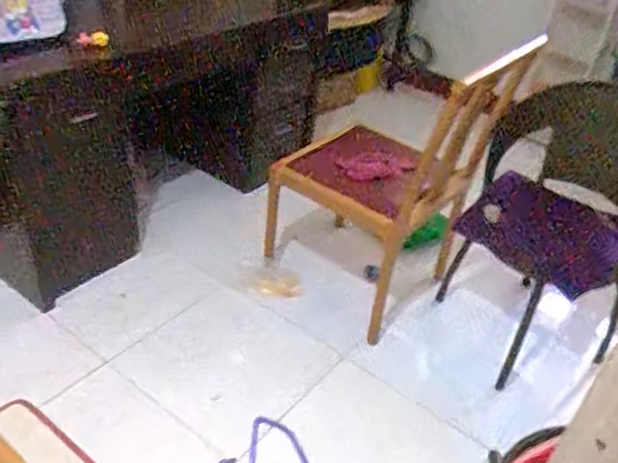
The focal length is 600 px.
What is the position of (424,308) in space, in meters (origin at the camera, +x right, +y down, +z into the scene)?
(0.381, 0.254, 1.987)

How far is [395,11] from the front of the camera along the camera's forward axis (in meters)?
2.715

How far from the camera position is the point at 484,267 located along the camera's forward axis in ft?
6.322

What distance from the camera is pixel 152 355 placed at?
67.56 inches

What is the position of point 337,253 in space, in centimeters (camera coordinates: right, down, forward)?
(9.2, 7.3, 196.1)

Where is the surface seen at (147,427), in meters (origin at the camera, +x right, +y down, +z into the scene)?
(-0.406, 0.492, 1.511)

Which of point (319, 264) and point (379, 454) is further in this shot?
point (319, 264)

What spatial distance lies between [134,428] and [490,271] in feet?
3.813

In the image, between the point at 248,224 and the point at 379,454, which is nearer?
the point at 379,454

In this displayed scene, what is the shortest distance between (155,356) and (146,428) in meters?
0.258

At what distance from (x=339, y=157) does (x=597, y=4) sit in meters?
1.534

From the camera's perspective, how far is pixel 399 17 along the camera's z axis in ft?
9.099

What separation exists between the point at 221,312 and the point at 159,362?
244 mm

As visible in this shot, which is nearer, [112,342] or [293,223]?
[112,342]

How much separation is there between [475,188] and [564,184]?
0.887 ft

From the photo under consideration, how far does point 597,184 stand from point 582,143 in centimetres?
16.1

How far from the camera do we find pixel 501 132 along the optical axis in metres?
1.784

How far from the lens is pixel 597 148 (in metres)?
1.888

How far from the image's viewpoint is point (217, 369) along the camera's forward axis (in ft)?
6.026

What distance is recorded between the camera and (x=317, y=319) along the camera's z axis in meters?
1.949

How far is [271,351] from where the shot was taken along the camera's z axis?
6.279 feet
